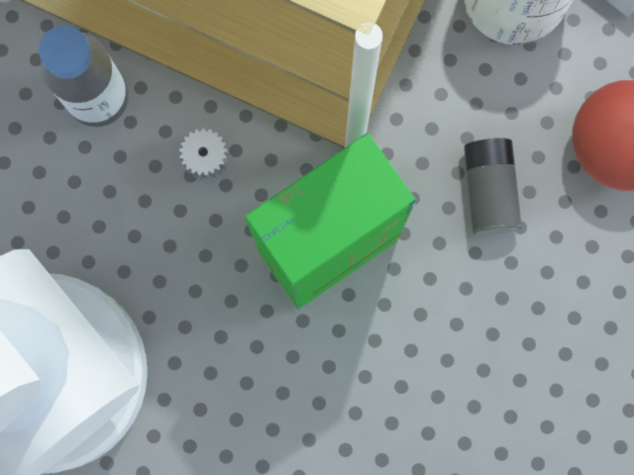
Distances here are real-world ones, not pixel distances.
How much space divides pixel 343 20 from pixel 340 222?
0.439ft

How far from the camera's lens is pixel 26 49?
91.7cm

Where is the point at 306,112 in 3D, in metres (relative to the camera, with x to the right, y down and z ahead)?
(-0.007, -0.087, 0.904)

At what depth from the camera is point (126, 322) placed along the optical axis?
85.9 cm

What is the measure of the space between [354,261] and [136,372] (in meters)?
0.162

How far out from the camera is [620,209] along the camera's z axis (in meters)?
0.901

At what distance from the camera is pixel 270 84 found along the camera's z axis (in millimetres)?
906

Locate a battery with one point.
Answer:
(492, 186)

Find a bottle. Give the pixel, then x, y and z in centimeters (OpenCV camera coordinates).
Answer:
[82,76], at (-14.5, -10.0, 80.9)

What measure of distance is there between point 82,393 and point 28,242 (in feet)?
0.607

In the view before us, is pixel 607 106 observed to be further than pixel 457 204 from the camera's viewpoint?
No

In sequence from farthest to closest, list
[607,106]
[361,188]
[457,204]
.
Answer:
[457,204]
[607,106]
[361,188]

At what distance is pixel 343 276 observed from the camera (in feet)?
2.876

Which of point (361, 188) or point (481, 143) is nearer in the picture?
point (361, 188)

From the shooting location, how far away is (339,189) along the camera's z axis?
2.360ft

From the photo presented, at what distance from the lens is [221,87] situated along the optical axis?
2.973ft

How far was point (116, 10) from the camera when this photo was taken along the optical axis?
2.997 ft

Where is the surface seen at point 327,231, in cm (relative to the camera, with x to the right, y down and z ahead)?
(0.6, -0.4, 71.6)

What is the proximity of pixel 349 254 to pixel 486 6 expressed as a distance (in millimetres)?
214
